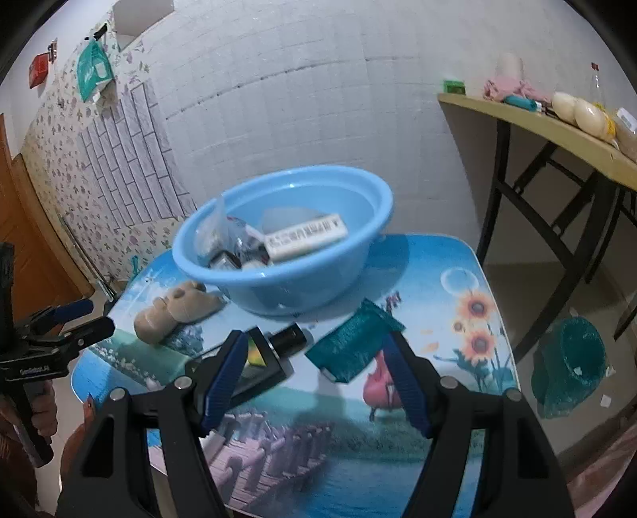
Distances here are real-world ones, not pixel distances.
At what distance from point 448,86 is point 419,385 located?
2.338 ft

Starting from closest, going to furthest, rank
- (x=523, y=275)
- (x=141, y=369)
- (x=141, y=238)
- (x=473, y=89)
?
(x=141, y=369), (x=473, y=89), (x=523, y=275), (x=141, y=238)

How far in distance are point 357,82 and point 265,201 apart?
0.47 metres

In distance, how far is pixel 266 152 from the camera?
699 millimetres

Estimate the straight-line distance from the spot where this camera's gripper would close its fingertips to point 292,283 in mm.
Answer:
83

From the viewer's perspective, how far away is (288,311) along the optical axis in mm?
246

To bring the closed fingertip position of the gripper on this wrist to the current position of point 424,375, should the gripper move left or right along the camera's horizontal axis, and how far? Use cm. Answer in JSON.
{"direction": "right", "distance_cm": 3.9}

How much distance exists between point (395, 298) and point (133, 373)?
0.33 m

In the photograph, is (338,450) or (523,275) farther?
(523,275)

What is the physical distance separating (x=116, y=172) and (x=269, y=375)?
45.95 inches

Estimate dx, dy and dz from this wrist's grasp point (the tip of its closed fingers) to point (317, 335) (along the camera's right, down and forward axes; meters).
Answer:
(0.000, 0.030, 0.107)

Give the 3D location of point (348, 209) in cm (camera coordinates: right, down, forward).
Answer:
(4.5, -8.1, 32.4)

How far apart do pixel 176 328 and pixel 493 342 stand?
36.4cm

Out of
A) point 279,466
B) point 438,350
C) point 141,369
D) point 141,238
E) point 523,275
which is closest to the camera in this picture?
point 279,466

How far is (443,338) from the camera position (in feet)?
0.67

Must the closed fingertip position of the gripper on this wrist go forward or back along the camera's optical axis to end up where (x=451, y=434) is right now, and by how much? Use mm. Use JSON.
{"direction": "back", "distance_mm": 80}

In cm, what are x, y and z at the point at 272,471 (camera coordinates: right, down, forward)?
(-3.3, 15.5, 13.7)

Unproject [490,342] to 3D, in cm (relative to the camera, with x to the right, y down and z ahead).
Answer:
(16.9, 7.1, 18.4)

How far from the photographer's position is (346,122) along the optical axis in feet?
1.99

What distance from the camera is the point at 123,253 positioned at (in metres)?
1.12

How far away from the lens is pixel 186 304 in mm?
255

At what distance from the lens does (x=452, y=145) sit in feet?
1.93

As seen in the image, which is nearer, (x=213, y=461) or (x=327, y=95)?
(x=213, y=461)

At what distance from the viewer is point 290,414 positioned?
17.6 centimetres

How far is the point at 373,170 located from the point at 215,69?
598mm

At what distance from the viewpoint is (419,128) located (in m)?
0.58

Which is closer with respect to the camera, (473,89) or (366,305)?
(366,305)
